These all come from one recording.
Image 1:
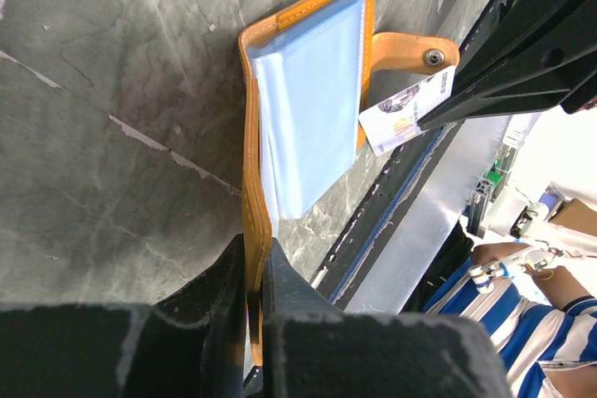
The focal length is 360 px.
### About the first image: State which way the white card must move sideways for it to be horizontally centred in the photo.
left

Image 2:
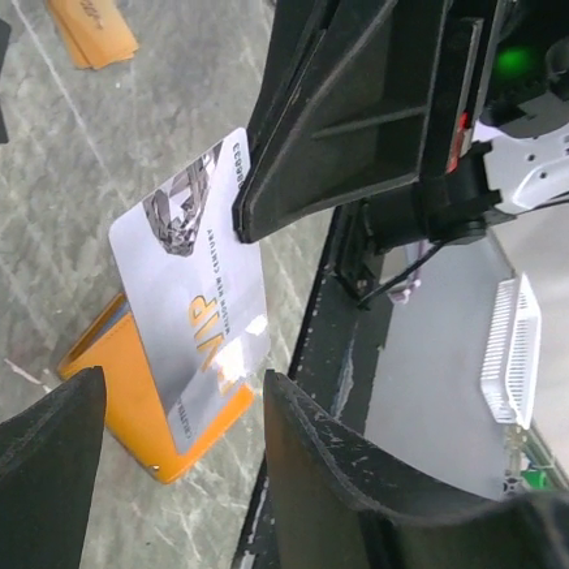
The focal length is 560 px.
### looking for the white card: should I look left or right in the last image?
left

